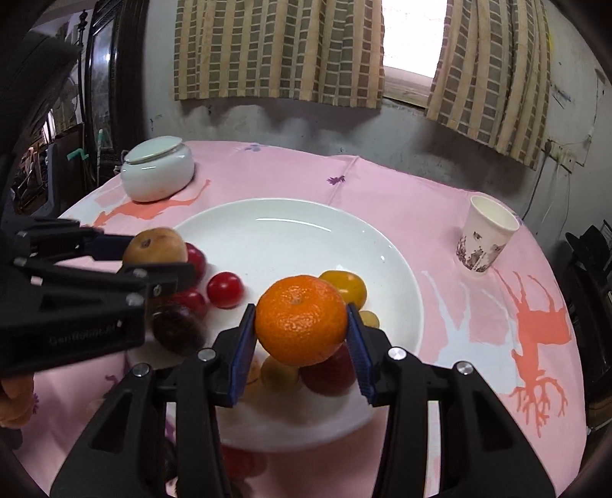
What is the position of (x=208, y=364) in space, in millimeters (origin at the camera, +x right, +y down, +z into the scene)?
(-32, 39, 69)

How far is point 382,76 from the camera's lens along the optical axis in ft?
2.01

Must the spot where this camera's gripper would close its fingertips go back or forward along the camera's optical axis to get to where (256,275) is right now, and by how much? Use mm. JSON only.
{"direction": "forward", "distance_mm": 96}

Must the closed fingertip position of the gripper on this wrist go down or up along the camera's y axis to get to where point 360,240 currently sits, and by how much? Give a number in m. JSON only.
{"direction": "up", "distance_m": 0.047}

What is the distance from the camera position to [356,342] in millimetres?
91

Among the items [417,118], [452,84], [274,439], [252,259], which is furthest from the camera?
[417,118]

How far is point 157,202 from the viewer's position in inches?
12.82

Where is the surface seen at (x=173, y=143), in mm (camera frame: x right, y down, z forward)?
(-213, -175, 314)

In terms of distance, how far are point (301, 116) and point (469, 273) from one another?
0.84 meters

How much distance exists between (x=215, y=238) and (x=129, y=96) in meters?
1.31

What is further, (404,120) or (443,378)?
(404,120)

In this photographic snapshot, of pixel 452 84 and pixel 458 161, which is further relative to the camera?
pixel 458 161

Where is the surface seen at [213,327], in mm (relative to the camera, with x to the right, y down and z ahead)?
(-75, 65, 180)

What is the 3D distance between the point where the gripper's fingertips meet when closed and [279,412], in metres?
0.07

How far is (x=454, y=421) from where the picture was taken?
0.05 metres

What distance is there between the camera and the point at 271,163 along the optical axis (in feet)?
1.39

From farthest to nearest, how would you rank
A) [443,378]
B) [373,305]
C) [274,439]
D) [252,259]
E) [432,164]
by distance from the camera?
[432,164] → [252,259] → [373,305] → [274,439] → [443,378]

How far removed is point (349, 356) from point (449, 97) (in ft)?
2.59

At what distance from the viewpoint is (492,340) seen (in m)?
0.17

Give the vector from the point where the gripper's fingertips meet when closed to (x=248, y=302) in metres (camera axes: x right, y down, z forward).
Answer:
(-0.050, 0.009, 0.073)

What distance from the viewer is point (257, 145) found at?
49.6 centimetres

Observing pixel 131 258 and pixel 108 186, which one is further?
pixel 108 186

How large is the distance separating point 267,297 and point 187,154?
13.58 inches

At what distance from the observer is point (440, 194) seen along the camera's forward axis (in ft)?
1.22

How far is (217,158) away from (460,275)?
471 mm

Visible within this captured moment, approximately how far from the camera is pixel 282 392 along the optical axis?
0.13 m

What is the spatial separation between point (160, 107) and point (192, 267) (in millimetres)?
1389
